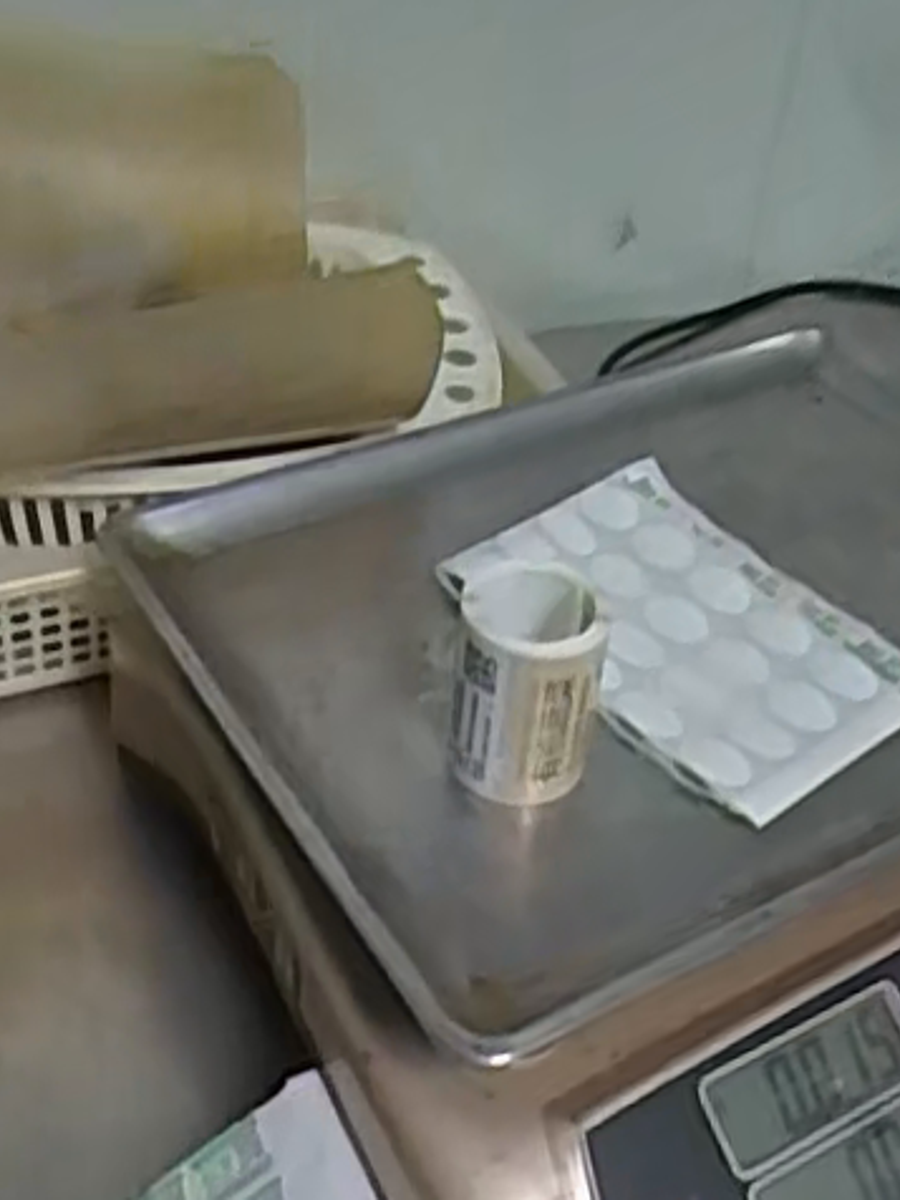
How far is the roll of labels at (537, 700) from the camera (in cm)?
43.7
